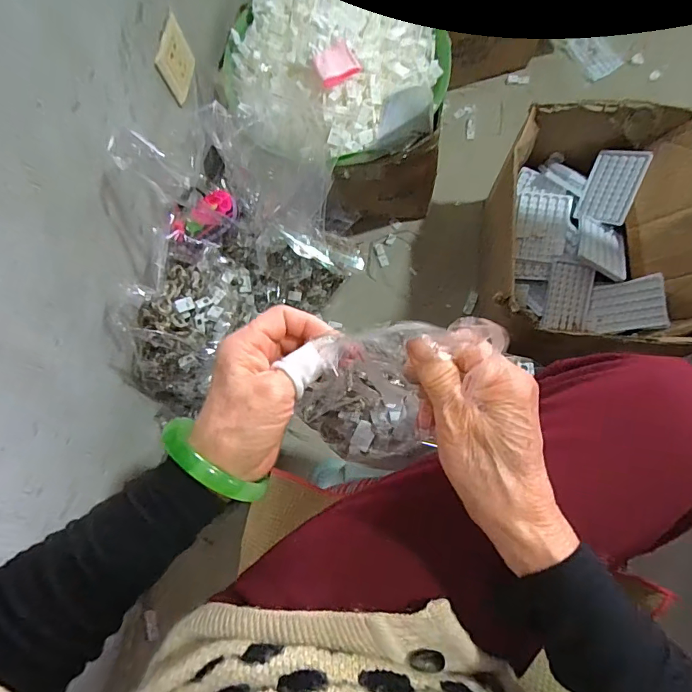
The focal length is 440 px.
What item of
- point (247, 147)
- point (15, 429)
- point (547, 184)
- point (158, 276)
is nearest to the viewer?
point (15, 429)

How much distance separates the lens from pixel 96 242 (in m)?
0.58

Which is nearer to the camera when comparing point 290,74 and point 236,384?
point 236,384

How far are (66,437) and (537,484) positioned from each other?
0.60 meters

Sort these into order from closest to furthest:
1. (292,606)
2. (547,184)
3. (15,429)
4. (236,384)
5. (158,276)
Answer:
(236,384) < (292,606) < (15,429) < (158,276) < (547,184)

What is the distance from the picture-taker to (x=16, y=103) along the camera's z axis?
1.394 feet

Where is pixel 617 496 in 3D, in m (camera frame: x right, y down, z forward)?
(0.178, 0.099, 0.290)

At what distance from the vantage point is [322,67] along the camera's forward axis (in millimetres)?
696

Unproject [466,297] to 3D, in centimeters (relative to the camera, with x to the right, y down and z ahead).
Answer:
(27.3, -11.0, 100.6)

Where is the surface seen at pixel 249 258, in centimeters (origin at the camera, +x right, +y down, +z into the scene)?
(-17.6, -16.0, 80.5)

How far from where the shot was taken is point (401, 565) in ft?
0.92

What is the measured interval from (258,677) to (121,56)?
2.234ft

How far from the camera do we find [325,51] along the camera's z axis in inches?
27.66

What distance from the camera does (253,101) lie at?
29.61 inches

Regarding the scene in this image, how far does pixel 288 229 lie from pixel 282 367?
20.48 inches

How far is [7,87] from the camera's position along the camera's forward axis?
41.4cm

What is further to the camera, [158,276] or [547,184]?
[547,184]

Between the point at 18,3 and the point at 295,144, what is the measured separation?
37.7 centimetres

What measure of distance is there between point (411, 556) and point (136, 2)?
71.0cm

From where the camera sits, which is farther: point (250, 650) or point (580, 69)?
point (580, 69)

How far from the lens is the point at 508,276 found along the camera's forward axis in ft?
2.32

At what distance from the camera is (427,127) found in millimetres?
711

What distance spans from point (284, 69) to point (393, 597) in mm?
789
